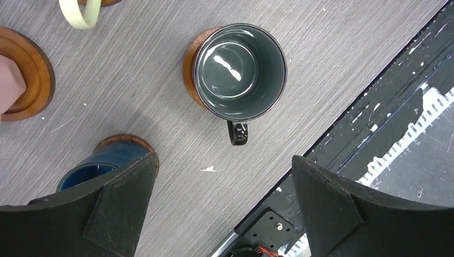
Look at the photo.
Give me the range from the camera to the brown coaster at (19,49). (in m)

I'd say 0.261 metres.

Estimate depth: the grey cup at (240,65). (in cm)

Roughly 30.1 centimetres.

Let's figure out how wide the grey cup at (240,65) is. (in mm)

roughly 90 millimetres

